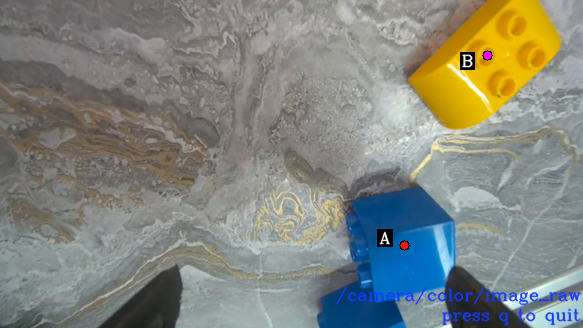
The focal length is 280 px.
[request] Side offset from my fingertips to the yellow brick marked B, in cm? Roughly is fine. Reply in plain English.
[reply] Estimate: 7 centimetres to the right.
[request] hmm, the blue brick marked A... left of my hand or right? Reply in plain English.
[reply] right
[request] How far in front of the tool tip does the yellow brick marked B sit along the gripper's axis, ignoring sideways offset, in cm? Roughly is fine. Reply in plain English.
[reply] 5 centimetres more.
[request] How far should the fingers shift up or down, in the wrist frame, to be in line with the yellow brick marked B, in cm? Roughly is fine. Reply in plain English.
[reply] Go 6 centimetres up.
